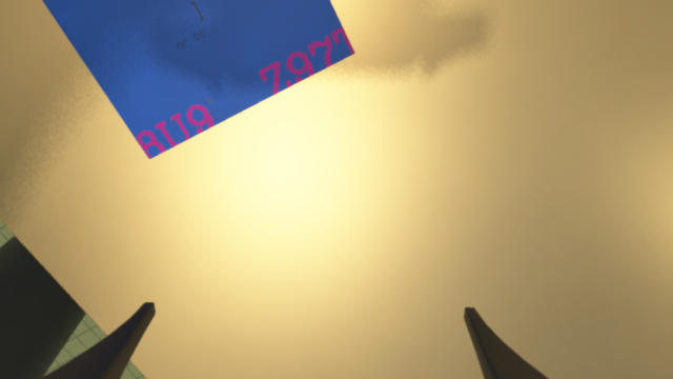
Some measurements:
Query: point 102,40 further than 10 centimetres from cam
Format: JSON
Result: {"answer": true}
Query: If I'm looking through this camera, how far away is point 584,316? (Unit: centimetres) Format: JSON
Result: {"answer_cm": 33.8}
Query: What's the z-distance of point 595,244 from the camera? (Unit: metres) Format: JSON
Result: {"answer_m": 0.319}
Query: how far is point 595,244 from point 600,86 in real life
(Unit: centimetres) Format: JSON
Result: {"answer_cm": 9.7}
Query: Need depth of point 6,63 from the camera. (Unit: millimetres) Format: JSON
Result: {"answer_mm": 264}
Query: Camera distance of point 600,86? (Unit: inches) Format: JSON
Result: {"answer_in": 11.2}
